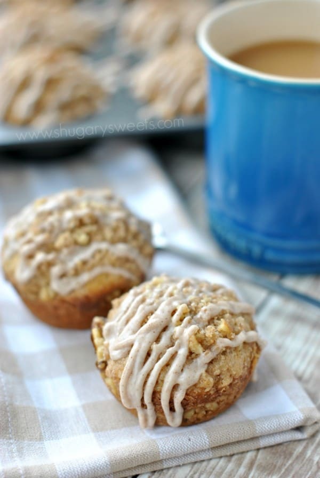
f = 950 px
> Tell me the width of the glazed muffin at (176,349) in the real world.
A) 5.1 cm
B) 7.3 cm
B) 7.3 cm
> Say the depth of the glazed muffin at (176,349).
A) 89.3 cm
B) 41.1 cm
C) 131.6 cm
D) 60.6 cm
B) 41.1 cm
